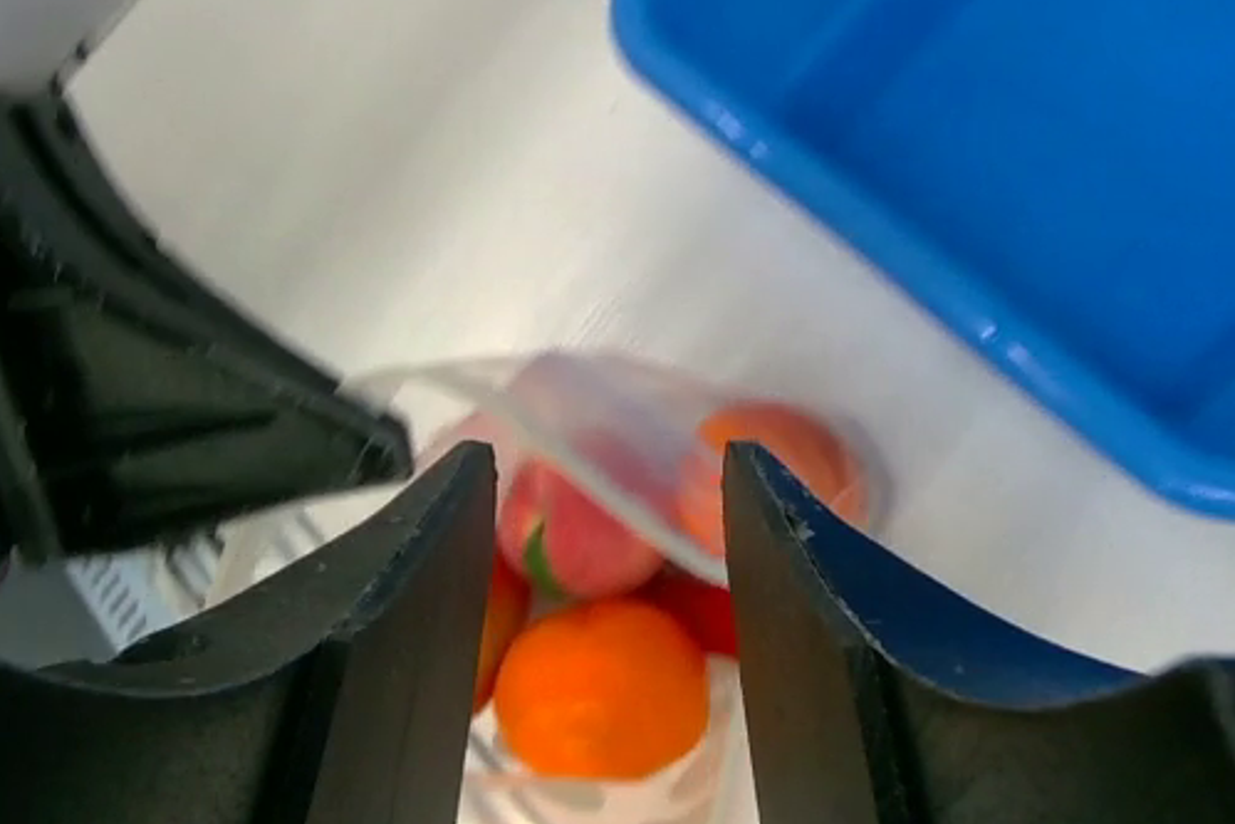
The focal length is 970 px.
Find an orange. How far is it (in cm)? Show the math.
Pixel: (600, 699)
Opposite edges: (496, 690), (706, 690)
Apparent size = 706 - 496 = 210 px
Real size ~ 8.3 cm
Distance from the camera = focal length * real size / apparent size = 970 * 8.3 / 210 = 38.3 cm
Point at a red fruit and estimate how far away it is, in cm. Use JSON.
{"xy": [706, 607], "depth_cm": 39.2}
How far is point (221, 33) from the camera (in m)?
0.630
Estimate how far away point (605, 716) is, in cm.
36.5
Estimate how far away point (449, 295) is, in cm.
52.4
